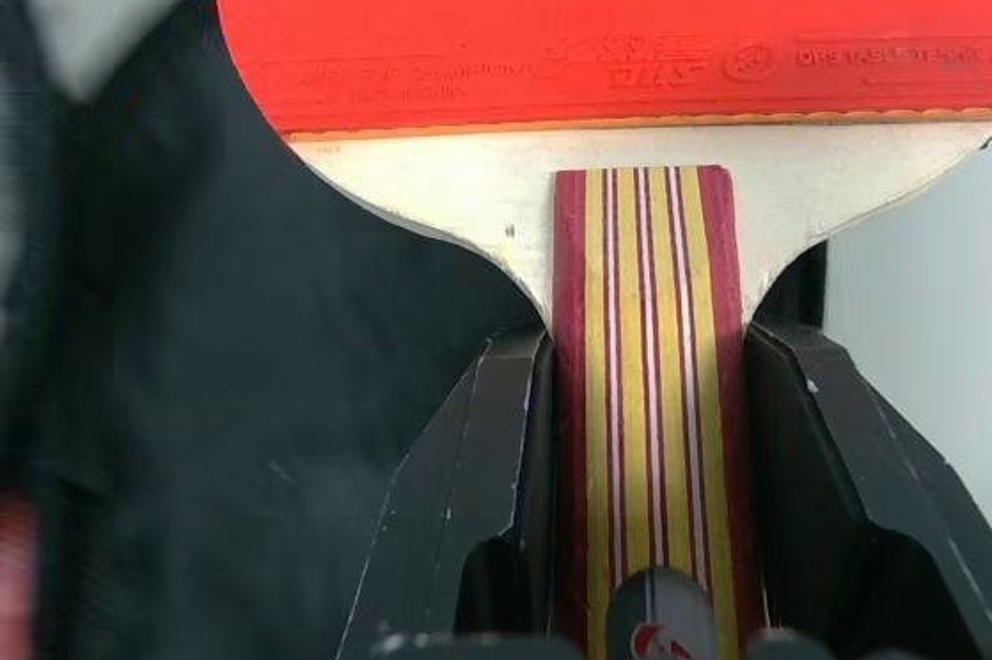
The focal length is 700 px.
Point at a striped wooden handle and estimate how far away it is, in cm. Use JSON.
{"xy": [639, 369], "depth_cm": 8.6}
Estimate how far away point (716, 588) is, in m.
0.077
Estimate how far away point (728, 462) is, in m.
0.082
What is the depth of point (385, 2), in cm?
10.9
